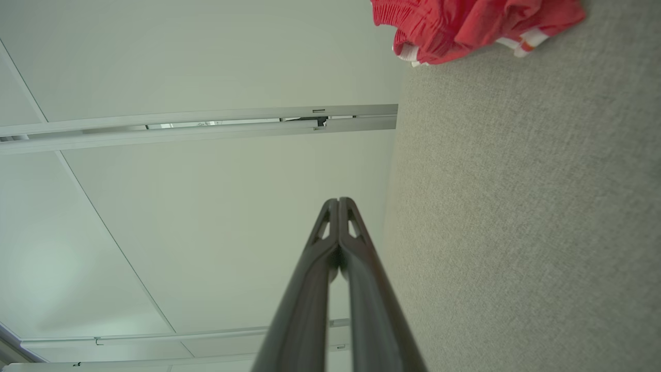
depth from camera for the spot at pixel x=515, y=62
roughly 0.160 m

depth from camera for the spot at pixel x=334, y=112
roughly 0.639 m

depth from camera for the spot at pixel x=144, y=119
roughly 0.618 m

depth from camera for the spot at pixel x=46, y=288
roughly 0.868 m

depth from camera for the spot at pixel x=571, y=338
roughly 0.132 m

